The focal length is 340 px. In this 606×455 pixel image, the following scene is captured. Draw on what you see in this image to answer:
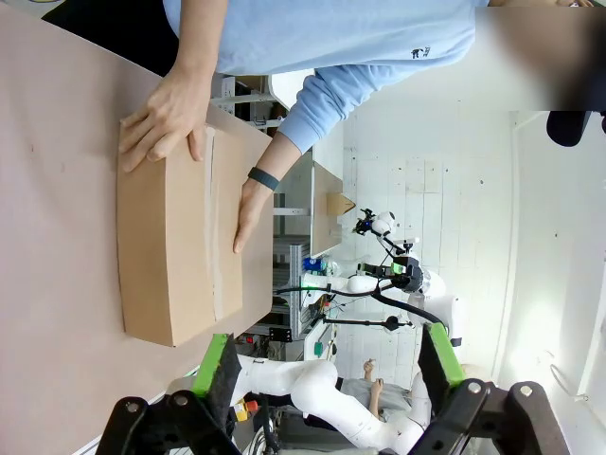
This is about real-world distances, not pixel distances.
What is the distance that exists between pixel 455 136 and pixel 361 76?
290.2 cm

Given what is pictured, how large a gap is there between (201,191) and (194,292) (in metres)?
0.16

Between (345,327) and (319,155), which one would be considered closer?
(319,155)

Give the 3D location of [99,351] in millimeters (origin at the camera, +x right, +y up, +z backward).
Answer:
(-318, -162, -434)

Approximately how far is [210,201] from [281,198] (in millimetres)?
2184

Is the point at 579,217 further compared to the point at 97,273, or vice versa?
the point at 579,217

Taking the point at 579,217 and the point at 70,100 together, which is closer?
the point at 70,100

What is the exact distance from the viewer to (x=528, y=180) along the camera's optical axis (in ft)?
8.31

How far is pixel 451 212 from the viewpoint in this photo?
316.6cm

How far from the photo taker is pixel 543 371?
6.643ft

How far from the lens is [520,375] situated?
95.80 inches

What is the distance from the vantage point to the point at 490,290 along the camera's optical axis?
3.06 m

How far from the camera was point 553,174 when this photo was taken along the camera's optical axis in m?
2.06

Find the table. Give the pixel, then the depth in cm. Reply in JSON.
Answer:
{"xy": [57, 190], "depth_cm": 35.8}

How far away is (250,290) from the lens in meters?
1.01

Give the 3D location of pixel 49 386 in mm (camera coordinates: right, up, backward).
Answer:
(-345, -188, -332)

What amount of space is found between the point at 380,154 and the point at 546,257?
1900 millimetres

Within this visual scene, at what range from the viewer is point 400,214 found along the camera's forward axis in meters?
3.35
